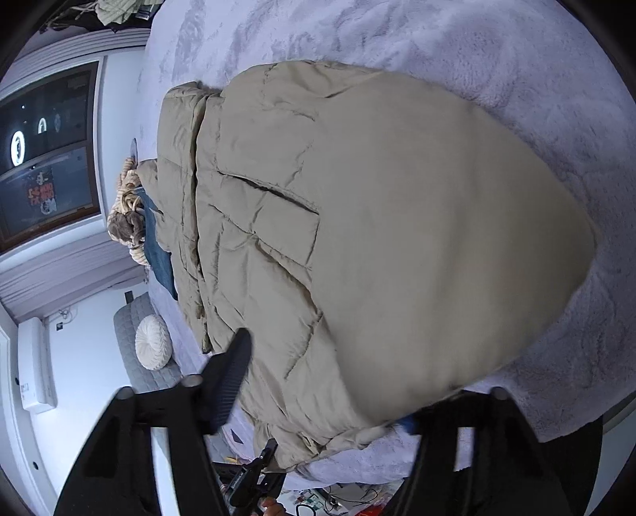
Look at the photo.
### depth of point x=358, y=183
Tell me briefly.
Looks like 96 millimeters.

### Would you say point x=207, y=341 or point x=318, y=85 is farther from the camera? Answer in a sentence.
Point x=207, y=341 is further away.

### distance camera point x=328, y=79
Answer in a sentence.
It's roughly 98 millimeters from the lens.

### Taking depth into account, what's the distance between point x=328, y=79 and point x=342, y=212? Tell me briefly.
About 74 millimeters.

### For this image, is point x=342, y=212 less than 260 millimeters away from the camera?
yes

